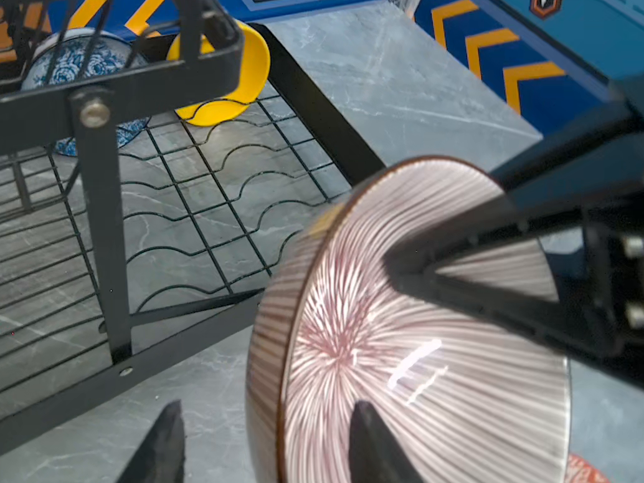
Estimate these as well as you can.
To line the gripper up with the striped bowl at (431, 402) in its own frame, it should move 2.5 inches right and 2.0 inches down.
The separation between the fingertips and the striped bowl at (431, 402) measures 3.6 inches.
